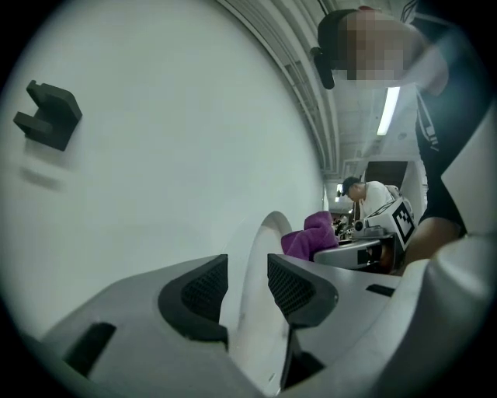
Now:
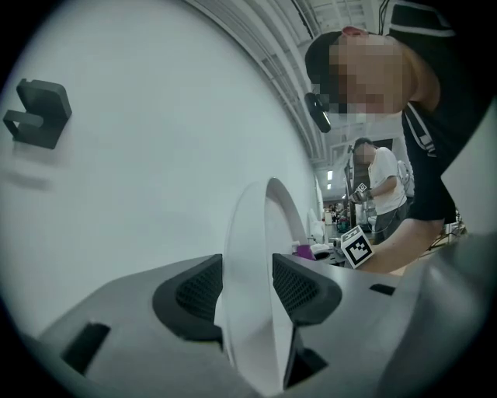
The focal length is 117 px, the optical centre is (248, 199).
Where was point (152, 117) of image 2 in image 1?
[161, 123]
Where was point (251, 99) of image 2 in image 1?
[268, 105]
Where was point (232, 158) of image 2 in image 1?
[238, 168]
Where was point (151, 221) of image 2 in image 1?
[150, 225]
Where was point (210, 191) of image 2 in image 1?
[211, 201]
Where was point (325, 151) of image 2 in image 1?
[338, 164]
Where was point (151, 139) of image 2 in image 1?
[158, 146]
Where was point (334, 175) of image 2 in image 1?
[344, 188]
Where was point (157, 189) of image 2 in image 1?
[159, 196]
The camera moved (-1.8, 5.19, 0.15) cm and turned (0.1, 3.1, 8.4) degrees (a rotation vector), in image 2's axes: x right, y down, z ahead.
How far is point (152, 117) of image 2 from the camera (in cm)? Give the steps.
In image 1: (161, 123)
Lens distortion: too large to triangulate
Depth ≈ 22.3 cm
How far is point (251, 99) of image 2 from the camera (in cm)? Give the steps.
In image 1: (268, 105)
Lens distortion: too large to triangulate
Depth ≈ 69.7 cm
